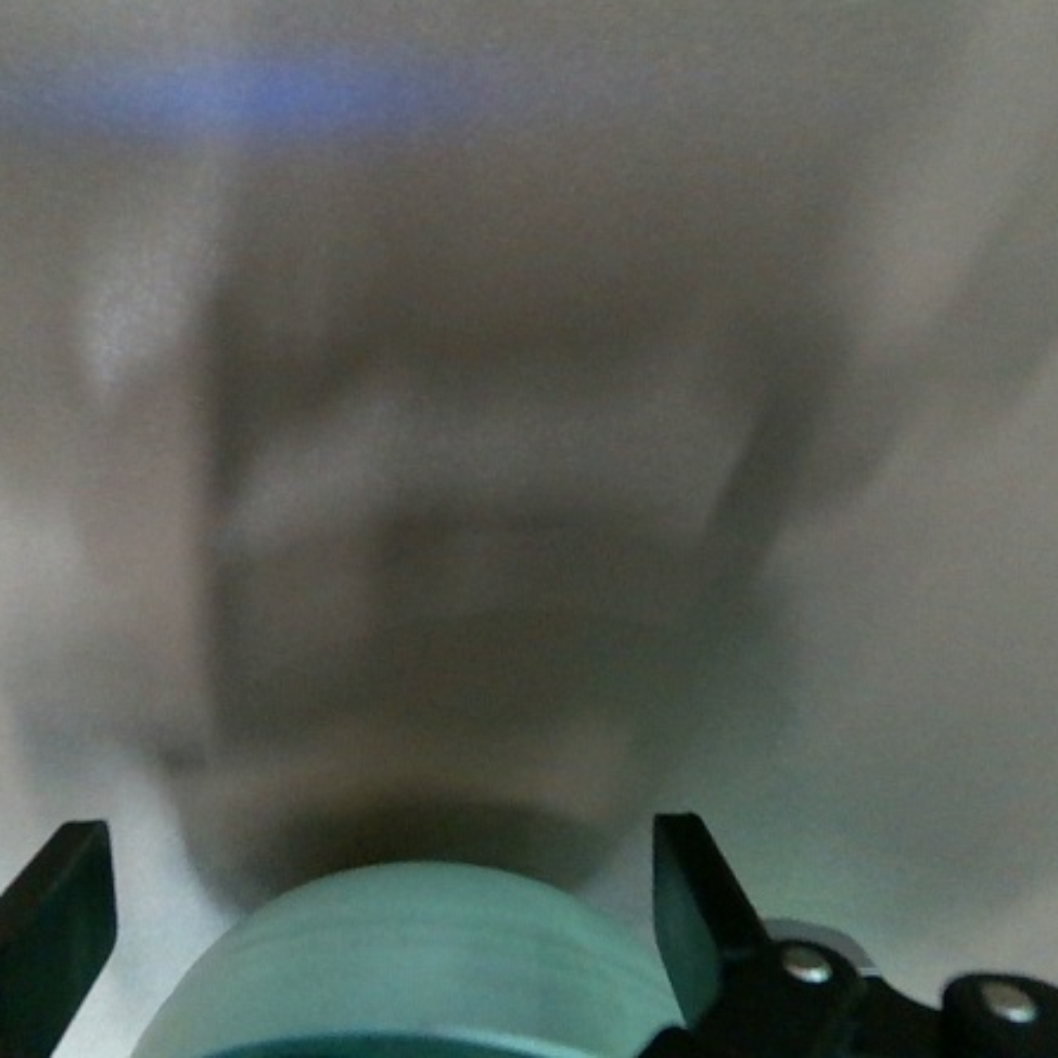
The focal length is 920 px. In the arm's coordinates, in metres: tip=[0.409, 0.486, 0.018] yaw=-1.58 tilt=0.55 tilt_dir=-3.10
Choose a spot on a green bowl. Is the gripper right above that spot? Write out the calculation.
Green bowl: at (406, 964)
Going straight down, the gripper lands at: (386, 826)
Error right in the image ≈ 0.003 m
Error up in the image ≈ 0.003 m
Image right, in the arm's axes = (cos(yaw), sin(yaw)) = (cos(-1.58), sin(-1.58)) = (-0.009, -1.000)
Image up, in the arm's axes = (-sin(yaw), cos(yaw)) = (1.000, -0.009)
Move = error right × image right + error up × image up = 0.003 × (-0.009, -1.000) + 0.003 × (1.000, -0.009) = (0.003, -0.003) m
New position = tip + move = (0.409, 0.486) + (0.003, -0.003) = (0.412, 0.483) m
Length of the move = √(0.003² + (-0.003)²) = 0.004 m
Lined up (within 0.02 m)? 0.004 < 0.02, so yes
